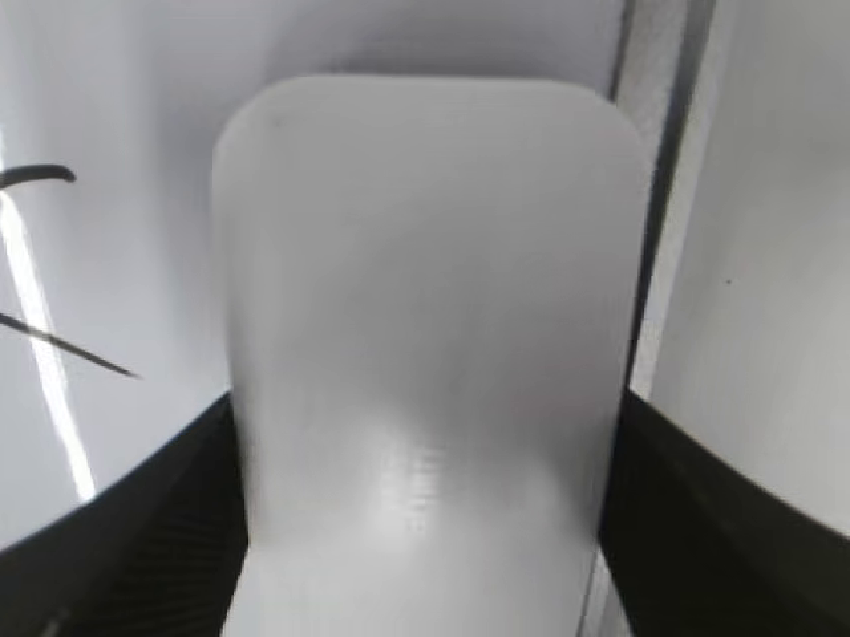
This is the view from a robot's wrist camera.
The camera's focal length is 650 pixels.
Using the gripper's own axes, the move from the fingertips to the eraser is 0.0cm to the right, 3.5cm up and 1.8cm back.
